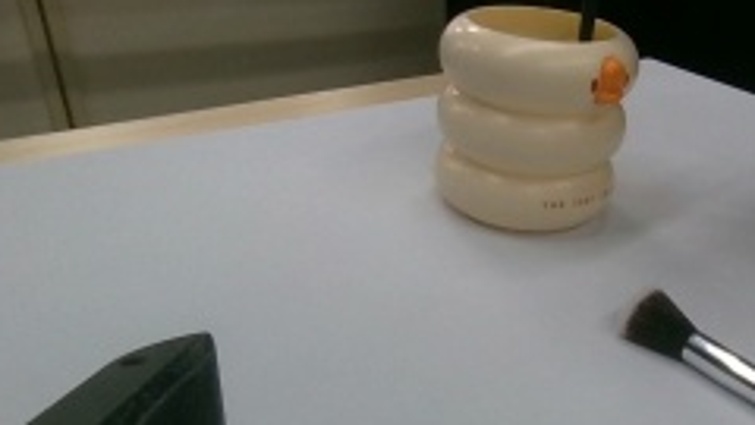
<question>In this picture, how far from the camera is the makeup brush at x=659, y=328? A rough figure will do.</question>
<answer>11 inches</answer>
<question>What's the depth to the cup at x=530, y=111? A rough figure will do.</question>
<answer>13 inches</answer>
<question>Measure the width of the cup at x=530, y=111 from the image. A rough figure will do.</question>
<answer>4 inches</answer>
